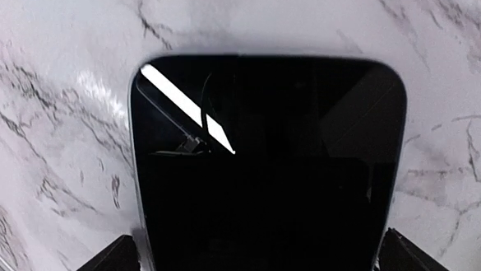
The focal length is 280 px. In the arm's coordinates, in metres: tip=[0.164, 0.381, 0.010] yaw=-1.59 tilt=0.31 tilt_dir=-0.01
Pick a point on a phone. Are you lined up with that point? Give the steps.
Phone: at (271, 188)
Spot straight below the gripper: (259, 254)
Offset right in the image ≈ 0.004 m
Offset up in the image ≈ 0.027 m
Image right, in the arm's axes = (cos(yaw), sin(yaw)) = (cos(-1.59), sin(-1.59)) = (-0.019, -1.000)
Image up, in the arm's axes = (-sin(yaw), cos(yaw)) = (1.000, -0.019)
Move = offset right * image right + offset up * image up = 0.004 * (-0.019, -1.000) + 0.027 * (1.000, -0.019) = (0.027, -0.005) m
Goal = tip + move = (0.164, 0.381) + (0.027, -0.005) = (0.191, 0.376) m
Distance to move = sqrt(0.027^2 + (-0.005)^2) = 0.027 m
Lined up (within 0.02 m)? 0.027 >= 0.02, so no
